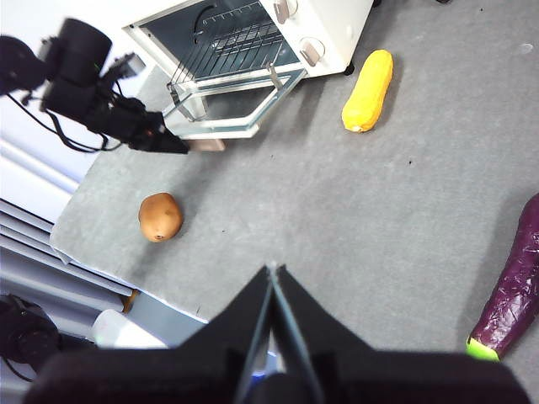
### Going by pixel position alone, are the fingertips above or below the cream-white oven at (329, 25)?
The fingertips appear below the cream-white oven at (329, 25) in the frame.

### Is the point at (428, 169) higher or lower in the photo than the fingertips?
In the photo, the point at (428, 169) appears higher than the fingertips.

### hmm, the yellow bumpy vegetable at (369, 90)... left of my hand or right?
That's right.

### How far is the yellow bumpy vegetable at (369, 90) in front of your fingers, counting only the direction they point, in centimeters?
Approximately 38.3cm.

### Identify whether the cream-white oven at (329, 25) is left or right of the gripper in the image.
I'd say right.

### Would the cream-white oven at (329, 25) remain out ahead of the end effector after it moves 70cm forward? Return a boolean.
false

